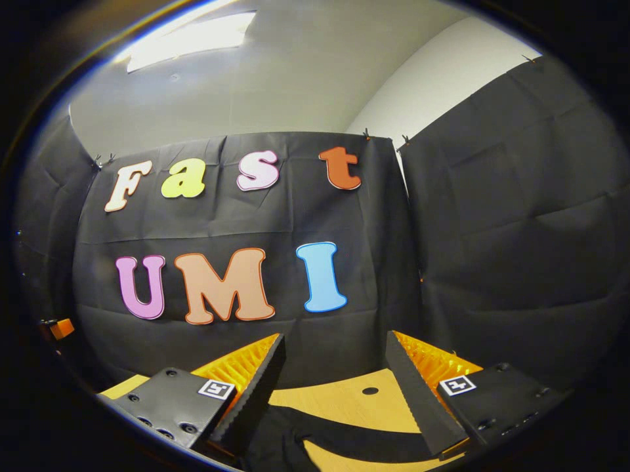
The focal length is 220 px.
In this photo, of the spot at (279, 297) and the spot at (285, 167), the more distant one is the spot at (285, 167).
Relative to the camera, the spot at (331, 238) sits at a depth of 82.0 cm.
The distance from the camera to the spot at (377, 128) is 110.4 cm.
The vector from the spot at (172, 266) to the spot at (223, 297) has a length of 25.4 cm.
